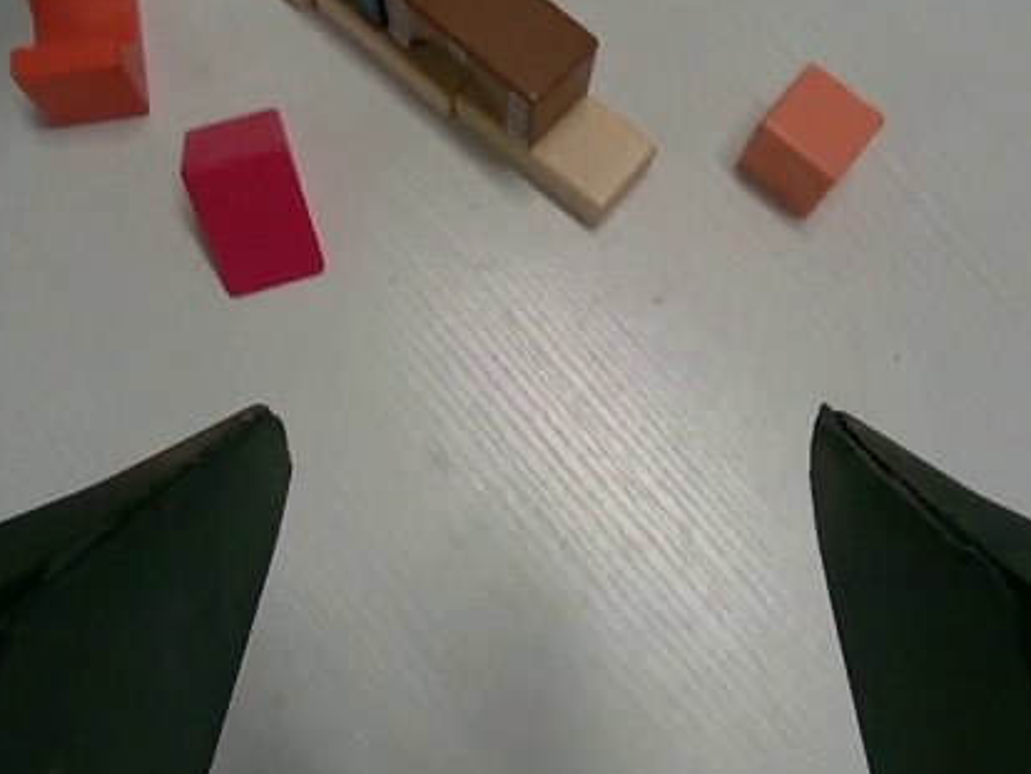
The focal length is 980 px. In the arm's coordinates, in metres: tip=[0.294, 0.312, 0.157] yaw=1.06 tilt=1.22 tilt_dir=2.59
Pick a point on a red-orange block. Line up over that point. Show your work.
Red-orange block: at (818, 130)
Going straight down, the gripper lands at: (510, 541)
Offset right in the picture ≈ 0.088 m
Offset up in the picture ≈ 0.121 m
Picture right, in the arm's axes = (cos(yaw), sin(yaw)) = (cos(1.06), sin(1.06)) = (0.489, 0.872)
Picture up, in the arm's axes = (-sin(yaw), cos(yaw)) = (-0.872, 0.489)
Move = offset right × picture right + offset up × picture up = 0.088 × (0.489, 0.872) + 0.121 × (-0.872, 0.489) = (-0.062, 0.136) m
Target = tip + move = (0.294, 0.312) + (-0.062, 0.136) = (0.232, 0.448) m
Length of the move = √((-0.062)² + 0.136²) = 0.149 m
Lined up before the move (within 0.02 m)? 0.149 ≥ 0.02, so no
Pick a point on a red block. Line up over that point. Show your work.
Red block: at (242, 180)
Going straight down, the gripper lands at: (510, 541)
Offset right in the picture ≈ -0.081 m
Offset up in the picture ≈ 0.096 m
Picture right, in the arm's axes = (cos(yaw), sin(yaw)) = (cos(1.06), sin(1.06)) = (0.489, 0.872)
Picture up, in the arm's axes = (-sin(yaw), cos(yaw)) = (-0.872, 0.489)
Move = offset right × picture right + offset up × picture up = -0.081 × (0.489, 0.872) + 0.096 × (-0.872, 0.489) = (-0.123, -0.024) m
Target = tip + move = (0.294, 0.312) + (-0.123, -0.024) = (0.171, 0.288) m
Length of the move = √((-0.123)² + (-0.024)²) = 0.125 m
Lined up before the move (within 0.02 m)? 0.125 ≥ 0.02, so no
